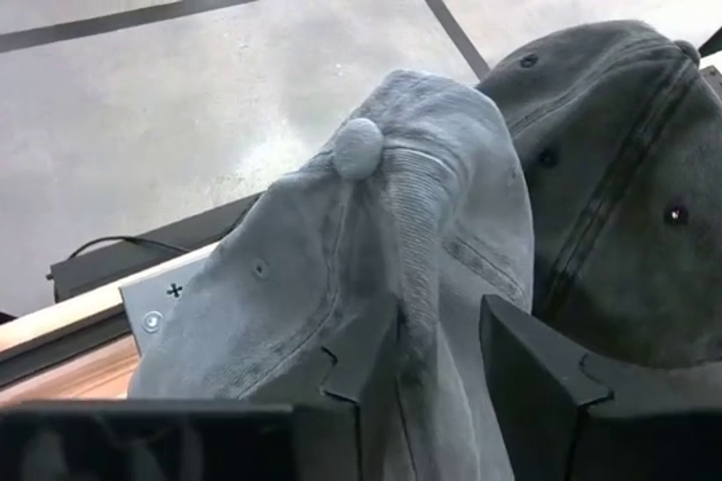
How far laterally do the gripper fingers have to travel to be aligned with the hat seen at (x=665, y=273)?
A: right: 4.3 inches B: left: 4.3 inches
A

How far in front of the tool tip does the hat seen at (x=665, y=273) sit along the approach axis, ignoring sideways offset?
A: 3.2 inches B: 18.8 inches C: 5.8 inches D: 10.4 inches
A

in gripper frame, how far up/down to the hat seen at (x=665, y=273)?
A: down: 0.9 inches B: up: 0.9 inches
A

